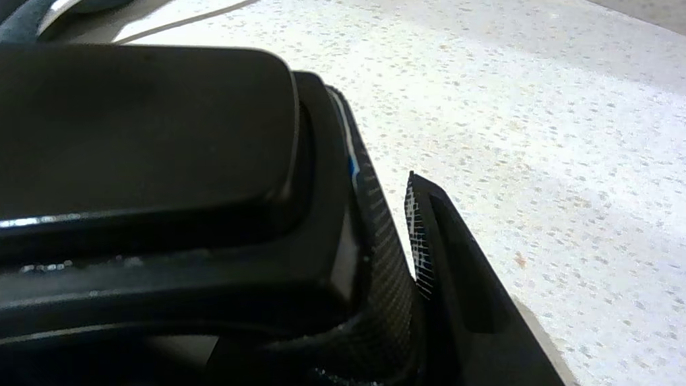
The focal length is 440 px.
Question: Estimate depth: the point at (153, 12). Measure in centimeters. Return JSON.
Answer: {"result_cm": 37.2}

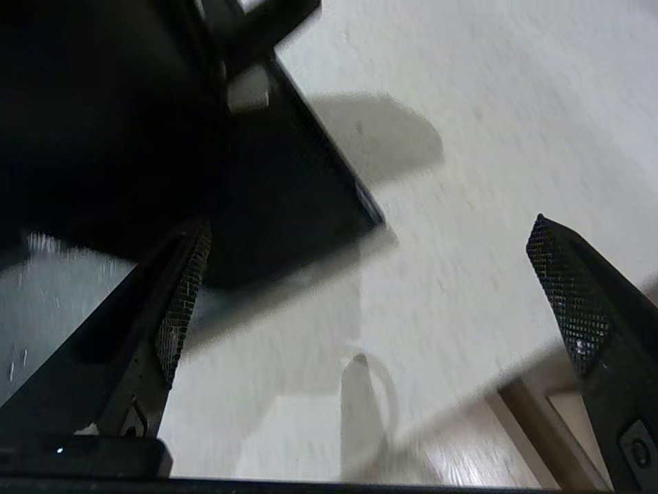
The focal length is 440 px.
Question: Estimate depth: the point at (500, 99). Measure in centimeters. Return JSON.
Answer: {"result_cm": 28.9}

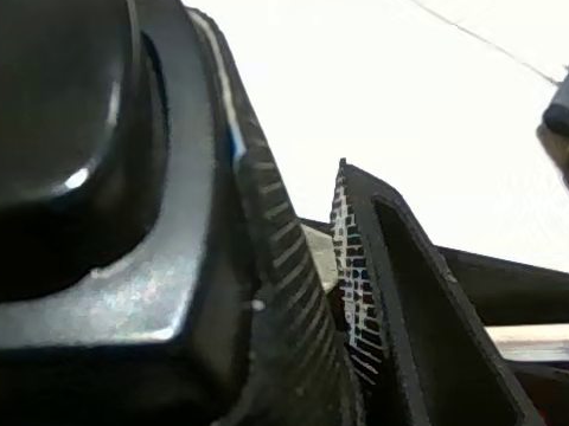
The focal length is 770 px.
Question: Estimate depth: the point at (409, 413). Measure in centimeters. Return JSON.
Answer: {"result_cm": 7.4}

